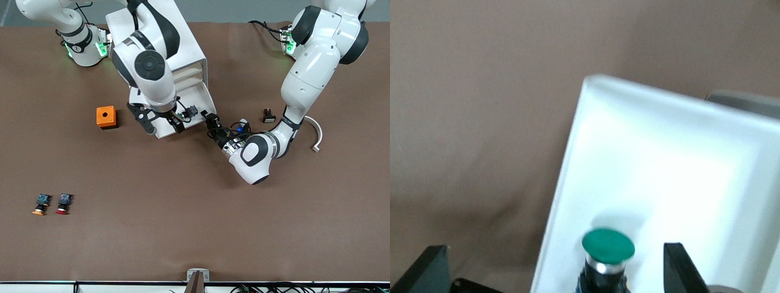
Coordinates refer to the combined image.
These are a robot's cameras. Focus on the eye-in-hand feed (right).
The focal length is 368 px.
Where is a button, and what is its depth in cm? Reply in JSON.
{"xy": [606, 248], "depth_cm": 24.5}
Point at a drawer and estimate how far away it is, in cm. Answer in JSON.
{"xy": [554, 282], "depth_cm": 26.4}
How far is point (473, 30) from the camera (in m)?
0.330
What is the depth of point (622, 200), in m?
0.256
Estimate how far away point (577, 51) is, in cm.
33.9
